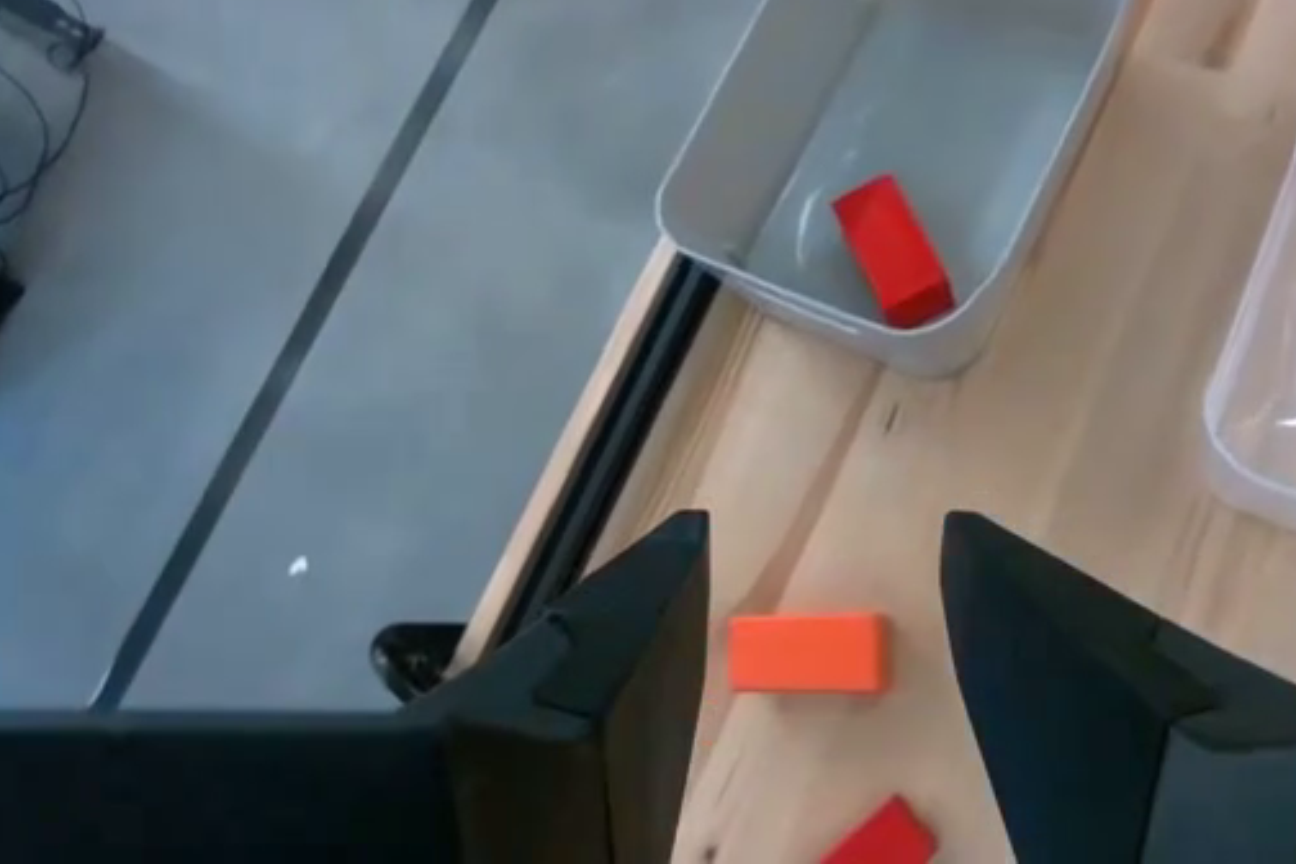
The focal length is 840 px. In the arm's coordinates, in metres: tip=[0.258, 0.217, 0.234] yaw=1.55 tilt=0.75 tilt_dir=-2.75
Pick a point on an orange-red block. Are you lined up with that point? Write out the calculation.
Orange-red block: at (811, 651)
Spot straight below the gripper: (1007, 643)
Error right in the image ~ -0.072 m
Error up in the image ~ -0.003 m
Image right, in the arm's axes = (cos(yaw), sin(yaw)) = (cos(1.55), sin(1.55)) = (0.021, 1.000)
Image up, in the arm's axes = (-sin(yaw), cos(yaw)) = (-1.000, 0.021)
Move = error right * image right + error up * image up = -0.072 * (0.021, 1.000) + (-0.003) * (-1.000, 0.021) = (0.001, -0.072) m
Goal = tip + move = (0.258, 0.217) + (0.001, -0.072) = (0.259, 0.145) m
Length of the move = sqrt(0.001**2 + (-0.072)**2) = 0.072 m
Lined up (within 0.02 m)? 0.072 >= 0.02, so no
